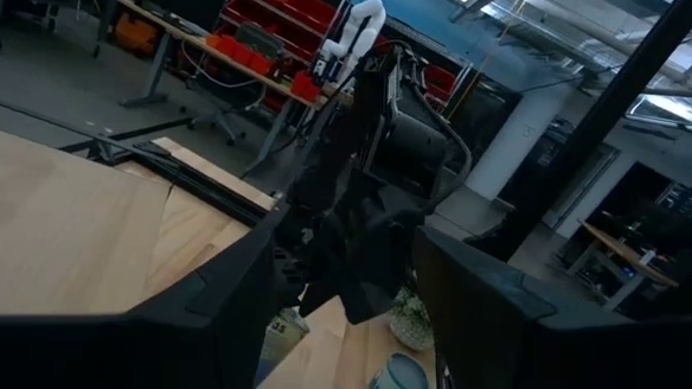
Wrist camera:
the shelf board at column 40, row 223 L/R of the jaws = Left.
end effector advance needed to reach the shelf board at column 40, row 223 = 19.8 centimeters.
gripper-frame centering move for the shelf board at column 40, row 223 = 24.8 centimeters left / 9.3 centimeters down.
